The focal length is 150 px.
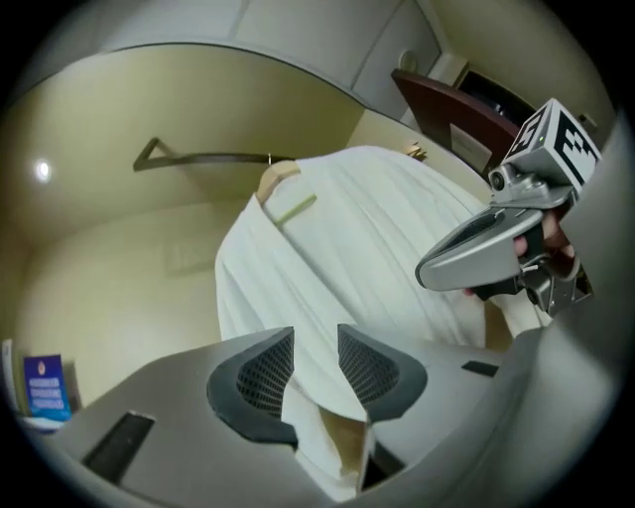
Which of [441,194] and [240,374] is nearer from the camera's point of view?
[240,374]

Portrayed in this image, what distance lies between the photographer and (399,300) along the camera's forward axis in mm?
187

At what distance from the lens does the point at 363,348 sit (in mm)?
80

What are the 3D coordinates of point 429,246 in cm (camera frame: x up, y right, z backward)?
(1.0, 17.0, -19.4)

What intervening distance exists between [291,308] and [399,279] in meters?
0.162

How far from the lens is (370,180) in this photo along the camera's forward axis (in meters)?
0.257

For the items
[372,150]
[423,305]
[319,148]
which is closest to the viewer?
[423,305]

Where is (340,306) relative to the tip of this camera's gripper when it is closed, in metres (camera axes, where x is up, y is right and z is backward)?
(-0.020, 0.026, -0.089)

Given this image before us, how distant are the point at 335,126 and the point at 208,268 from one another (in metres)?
0.795

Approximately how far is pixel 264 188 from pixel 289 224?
0.128 meters

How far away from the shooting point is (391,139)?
502mm

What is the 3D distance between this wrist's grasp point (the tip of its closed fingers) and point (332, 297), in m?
0.096

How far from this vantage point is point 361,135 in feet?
1.954

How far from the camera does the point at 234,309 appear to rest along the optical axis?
9.08 inches

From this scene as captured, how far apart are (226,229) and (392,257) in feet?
1.825

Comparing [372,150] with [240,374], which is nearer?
[240,374]

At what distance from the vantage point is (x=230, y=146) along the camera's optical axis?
0.439 meters

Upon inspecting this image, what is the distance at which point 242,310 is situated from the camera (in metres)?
0.231

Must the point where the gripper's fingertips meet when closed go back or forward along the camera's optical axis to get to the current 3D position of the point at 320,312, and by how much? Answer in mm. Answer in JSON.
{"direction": "forward", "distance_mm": 90}

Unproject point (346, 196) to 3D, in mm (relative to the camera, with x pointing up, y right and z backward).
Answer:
(100, 55, -254)

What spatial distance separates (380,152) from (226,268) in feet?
1.283

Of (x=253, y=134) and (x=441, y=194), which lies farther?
(x=253, y=134)

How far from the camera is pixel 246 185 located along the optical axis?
1.992 feet

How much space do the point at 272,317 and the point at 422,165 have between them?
36.7cm

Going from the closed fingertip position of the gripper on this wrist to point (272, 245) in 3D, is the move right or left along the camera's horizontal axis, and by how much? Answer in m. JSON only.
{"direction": "left", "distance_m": 0.084}

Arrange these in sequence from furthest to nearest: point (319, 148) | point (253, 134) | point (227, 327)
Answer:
point (319, 148) > point (253, 134) > point (227, 327)

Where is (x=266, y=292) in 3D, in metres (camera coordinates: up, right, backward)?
(-0.064, -0.080, -0.233)
